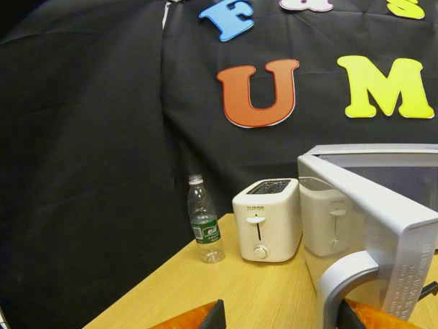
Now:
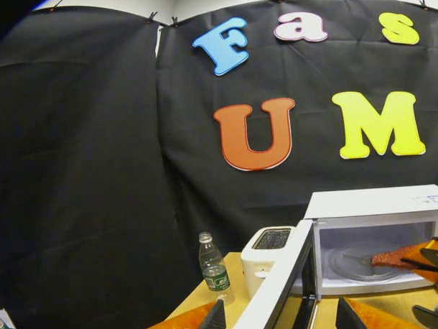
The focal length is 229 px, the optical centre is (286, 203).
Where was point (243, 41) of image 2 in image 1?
[249, 11]
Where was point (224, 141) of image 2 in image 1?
[226, 99]
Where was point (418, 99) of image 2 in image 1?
[426, 67]
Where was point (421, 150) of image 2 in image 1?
[430, 114]
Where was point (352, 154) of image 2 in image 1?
[358, 113]
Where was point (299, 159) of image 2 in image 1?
[302, 117]
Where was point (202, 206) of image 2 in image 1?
[200, 164]
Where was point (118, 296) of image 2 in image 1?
[107, 260]
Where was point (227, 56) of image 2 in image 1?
[232, 24]
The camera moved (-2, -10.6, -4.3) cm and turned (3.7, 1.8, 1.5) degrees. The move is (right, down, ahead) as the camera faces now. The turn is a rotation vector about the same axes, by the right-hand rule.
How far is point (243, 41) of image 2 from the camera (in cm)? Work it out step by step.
Same point in image 1: (249, 11)
Lens distortion: too large to triangulate
Estimated depth ~ 71.1 cm
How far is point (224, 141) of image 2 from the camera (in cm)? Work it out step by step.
Same point in image 1: (226, 99)
Lens distortion: too large to triangulate
Estimated depth ~ 79.5 cm
